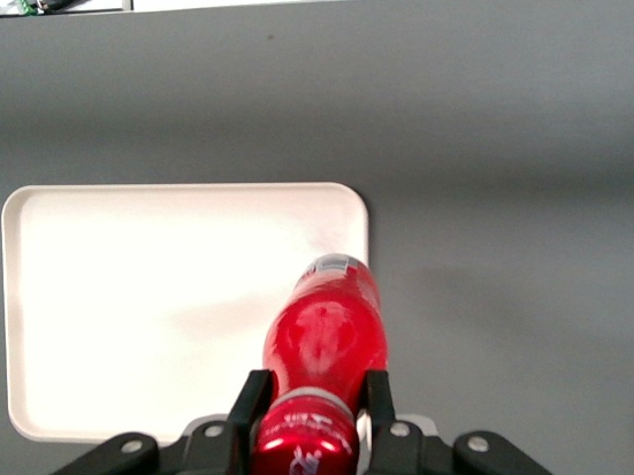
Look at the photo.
pixel (x=111, y=400) distance from lens (cm) = 46.3
dist pixel (x=7, y=204) to pixel (x=451, y=151) (cm) = 44.9
distance pixel (x=97, y=300) to pixel (x=160, y=252) (cm) = 8.4
direct distance pixel (x=111, y=400)–pixel (x=165, y=367) (cm) = 6.9
camera depth of pixel (x=7, y=204) (cm) = 46.5
lens-to-pixel (x=97, y=300) distance (cm) = 46.2
pixel (x=451, y=151) depth (cm) = 42.0
pixel (x=160, y=252) depth (from camera) (cm) = 45.3
